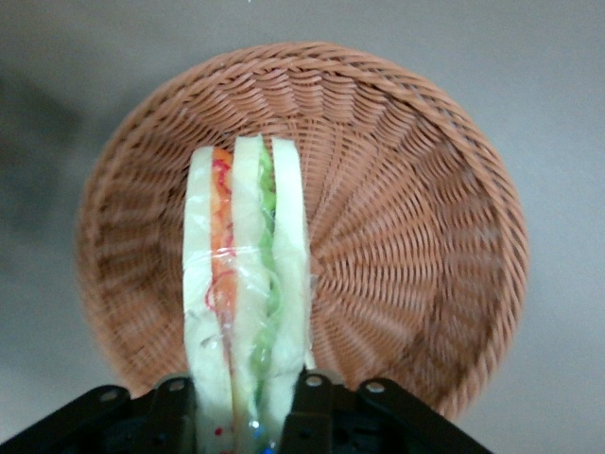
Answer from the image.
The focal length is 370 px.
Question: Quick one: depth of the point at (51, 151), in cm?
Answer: 28.1 centimeters

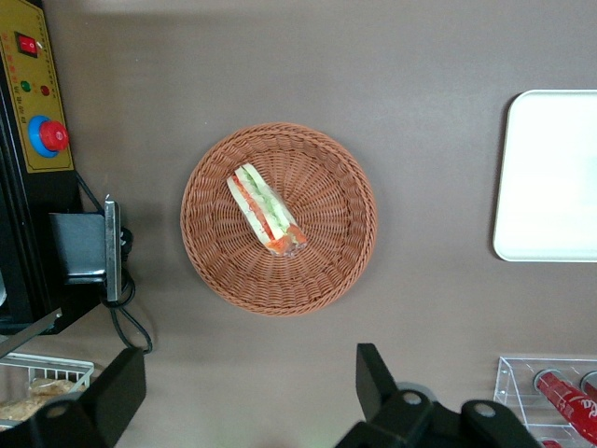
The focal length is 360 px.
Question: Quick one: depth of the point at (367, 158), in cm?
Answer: 57.0 centimeters

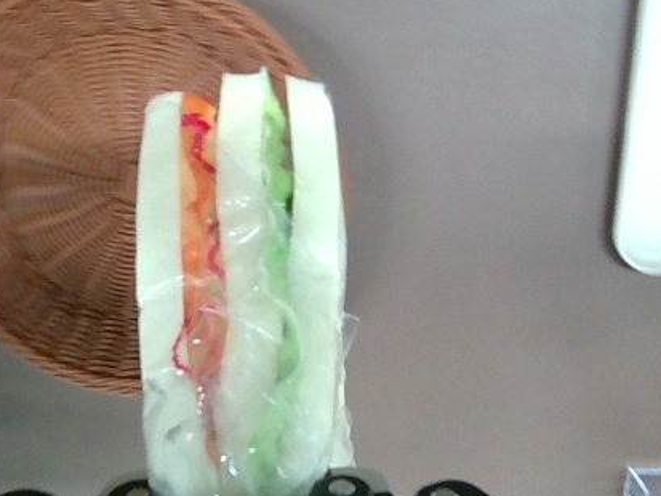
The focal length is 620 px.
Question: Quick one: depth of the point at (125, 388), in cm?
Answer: 45.6 centimeters

